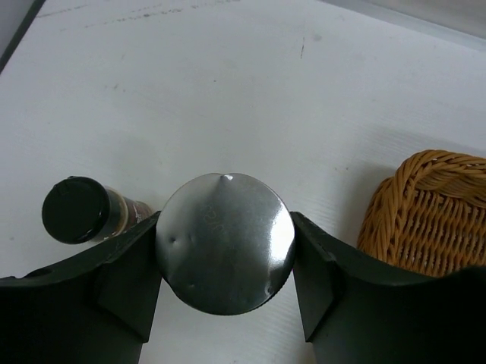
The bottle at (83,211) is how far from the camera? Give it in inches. About 6.8 in from the camera.
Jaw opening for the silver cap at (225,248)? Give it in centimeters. It measures about 5.3 cm.
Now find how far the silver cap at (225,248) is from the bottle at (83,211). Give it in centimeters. I'd say 10.6 cm.
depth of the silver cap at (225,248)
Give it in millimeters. Depth: 111 mm.
